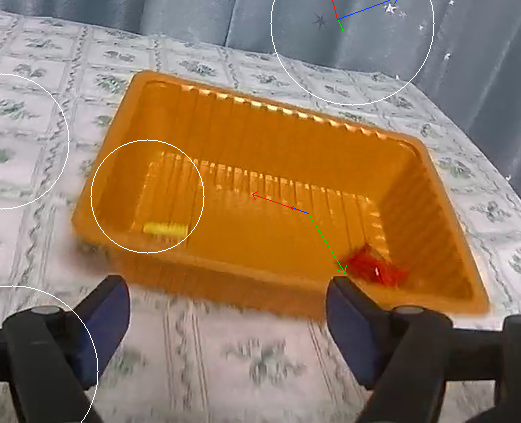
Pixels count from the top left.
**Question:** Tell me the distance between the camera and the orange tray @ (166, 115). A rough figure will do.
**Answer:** 44 centimeters

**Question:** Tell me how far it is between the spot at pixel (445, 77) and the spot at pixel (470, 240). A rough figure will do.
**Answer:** 57 centimeters

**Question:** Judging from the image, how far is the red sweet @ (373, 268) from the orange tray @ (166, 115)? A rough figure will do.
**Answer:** 22 centimeters

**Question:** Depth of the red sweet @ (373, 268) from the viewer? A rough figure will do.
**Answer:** 40 centimeters

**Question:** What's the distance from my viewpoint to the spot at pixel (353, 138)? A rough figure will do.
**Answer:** 47 centimeters

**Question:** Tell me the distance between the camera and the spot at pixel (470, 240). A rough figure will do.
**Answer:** 50 centimeters

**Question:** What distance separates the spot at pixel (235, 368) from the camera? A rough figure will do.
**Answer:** 31 centimeters

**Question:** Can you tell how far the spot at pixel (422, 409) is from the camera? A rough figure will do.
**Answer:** 7 centimeters

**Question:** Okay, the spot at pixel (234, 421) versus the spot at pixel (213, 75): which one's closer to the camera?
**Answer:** the spot at pixel (234, 421)

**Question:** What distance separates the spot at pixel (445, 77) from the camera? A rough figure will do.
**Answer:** 96 centimeters

